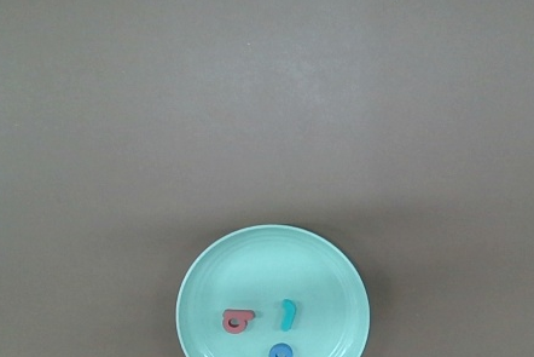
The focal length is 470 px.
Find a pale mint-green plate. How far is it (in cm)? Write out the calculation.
Location: (263, 265)
Endpoints: (176, 317), (369, 317)
Span in the image = 369 − 176 = 193 px
Real span ≈ 19.6 cm
Depth = focal length × real span / span in the image = 470 × 19.6 / 193 = 47.7 cm
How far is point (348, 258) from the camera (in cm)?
49.3
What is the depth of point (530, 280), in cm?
49.5
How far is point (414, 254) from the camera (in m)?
0.492
